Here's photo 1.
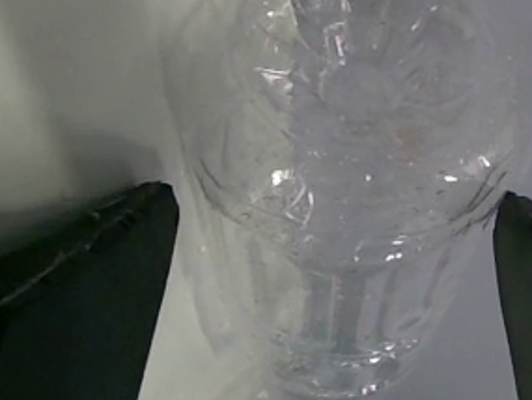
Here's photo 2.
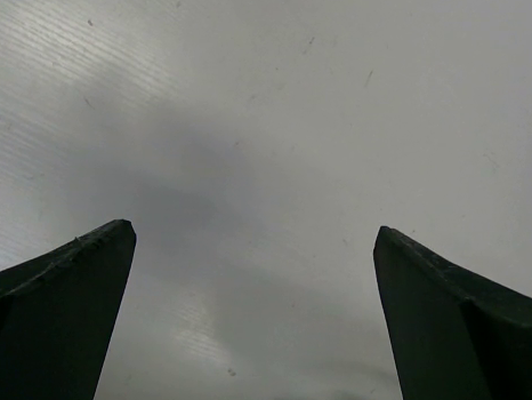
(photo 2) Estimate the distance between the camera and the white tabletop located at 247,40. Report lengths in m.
0.352
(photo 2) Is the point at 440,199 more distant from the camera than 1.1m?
Nope.
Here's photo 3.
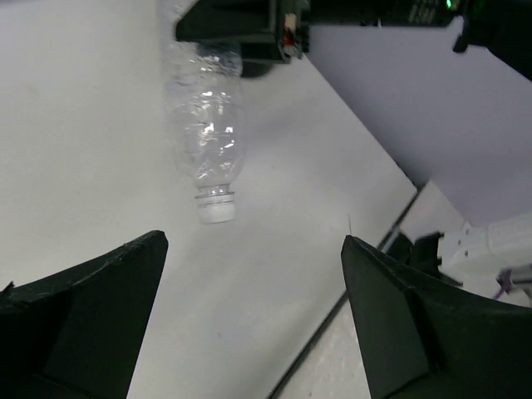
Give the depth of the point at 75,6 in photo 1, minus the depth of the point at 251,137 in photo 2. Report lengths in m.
-0.264
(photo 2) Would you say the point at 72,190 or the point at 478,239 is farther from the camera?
point at 478,239
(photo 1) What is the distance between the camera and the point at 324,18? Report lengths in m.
0.155
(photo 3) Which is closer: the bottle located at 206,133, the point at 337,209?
bottle located at 206,133
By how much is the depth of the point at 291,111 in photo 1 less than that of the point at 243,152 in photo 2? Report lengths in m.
0.210
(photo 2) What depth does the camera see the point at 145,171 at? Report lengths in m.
0.351
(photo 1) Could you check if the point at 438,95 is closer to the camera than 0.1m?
Nope.
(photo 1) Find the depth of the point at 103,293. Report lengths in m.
0.117
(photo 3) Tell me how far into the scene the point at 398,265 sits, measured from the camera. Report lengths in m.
0.105
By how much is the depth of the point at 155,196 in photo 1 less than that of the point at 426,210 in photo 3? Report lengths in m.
0.586
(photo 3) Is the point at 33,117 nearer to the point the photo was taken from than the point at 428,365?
Nope.
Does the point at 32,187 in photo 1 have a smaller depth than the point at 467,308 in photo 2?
Nope.
